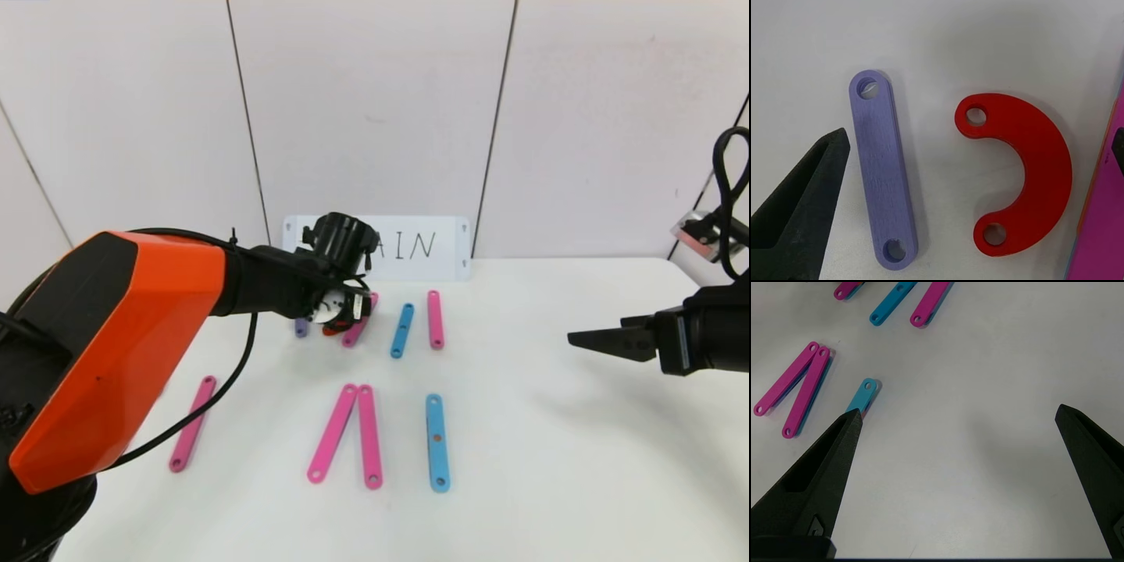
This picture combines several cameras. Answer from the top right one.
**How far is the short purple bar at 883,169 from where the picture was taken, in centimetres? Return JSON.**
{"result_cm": 15.0}

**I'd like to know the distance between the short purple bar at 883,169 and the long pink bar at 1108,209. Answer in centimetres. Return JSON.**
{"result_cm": 9.5}

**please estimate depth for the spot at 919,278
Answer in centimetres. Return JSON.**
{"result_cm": 14.8}

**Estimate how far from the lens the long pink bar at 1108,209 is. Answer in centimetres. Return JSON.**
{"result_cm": 13.1}

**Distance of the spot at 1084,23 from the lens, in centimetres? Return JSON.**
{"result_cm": 15.1}

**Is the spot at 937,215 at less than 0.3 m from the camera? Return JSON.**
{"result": true}

